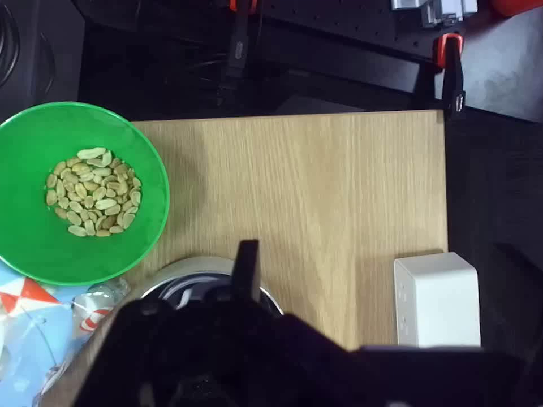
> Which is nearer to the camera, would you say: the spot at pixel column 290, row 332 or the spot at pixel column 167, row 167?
The spot at pixel column 290, row 332 is in front.
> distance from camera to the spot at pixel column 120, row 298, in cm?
That's 40.7 centimetres.
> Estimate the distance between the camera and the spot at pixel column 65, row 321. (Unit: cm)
Somewhere near 37.9 centimetres.
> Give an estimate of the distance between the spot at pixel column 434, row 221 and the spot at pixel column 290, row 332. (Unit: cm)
My estimate is 45.0 centimetres.
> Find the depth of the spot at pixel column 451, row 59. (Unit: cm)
It's about 48.9 centimetres away.
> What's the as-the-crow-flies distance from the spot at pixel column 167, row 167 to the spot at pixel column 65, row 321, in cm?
Just about 17.1 centimetres.
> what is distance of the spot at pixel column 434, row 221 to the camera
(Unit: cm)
Close to 49.7 centimetres.
